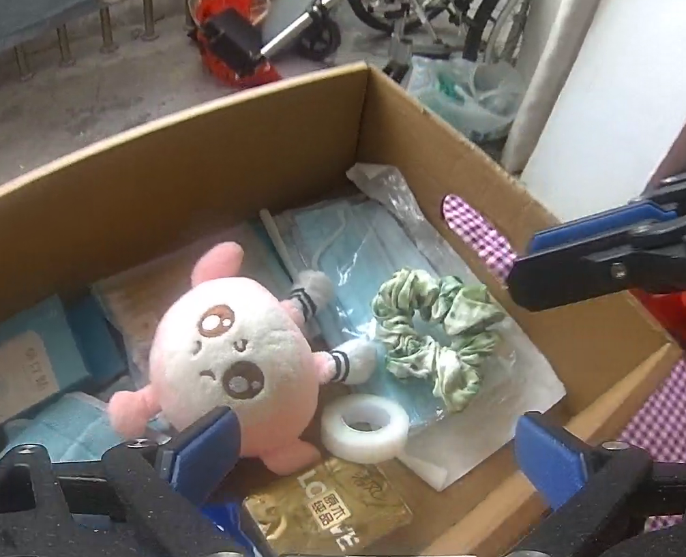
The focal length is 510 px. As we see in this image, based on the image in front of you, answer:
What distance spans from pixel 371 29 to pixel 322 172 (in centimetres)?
139.7

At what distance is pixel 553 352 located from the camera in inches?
12.37

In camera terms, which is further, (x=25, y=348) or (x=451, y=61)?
(x=451, y=61)

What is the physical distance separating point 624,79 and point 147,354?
3.103 ft

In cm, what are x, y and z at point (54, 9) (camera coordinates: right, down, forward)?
(-84.4, -77.6, 116.2)

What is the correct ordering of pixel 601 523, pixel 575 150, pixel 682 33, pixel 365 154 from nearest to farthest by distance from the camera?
1. pixel 601 523
2. pixel 365 154
3. pixel 682 33
4. pixel 575 150

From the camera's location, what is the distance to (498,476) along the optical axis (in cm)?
28.6

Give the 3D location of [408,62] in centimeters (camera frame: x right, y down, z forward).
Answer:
(14.2, -48.8, 108.0)

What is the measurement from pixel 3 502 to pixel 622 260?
15.9 cm

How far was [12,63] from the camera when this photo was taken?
1.230 meters

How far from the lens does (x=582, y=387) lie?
0.298 meters

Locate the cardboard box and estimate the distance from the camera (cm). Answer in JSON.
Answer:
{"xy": [103, 210], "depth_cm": 29.0}

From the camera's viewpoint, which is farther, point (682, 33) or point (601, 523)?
point (682, 33)

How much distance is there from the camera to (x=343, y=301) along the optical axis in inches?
13.25

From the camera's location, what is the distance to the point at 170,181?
1.016 feet

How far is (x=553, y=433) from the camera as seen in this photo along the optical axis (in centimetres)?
11.0

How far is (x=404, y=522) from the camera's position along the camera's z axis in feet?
0.811

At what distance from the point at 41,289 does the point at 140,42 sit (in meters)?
1.446
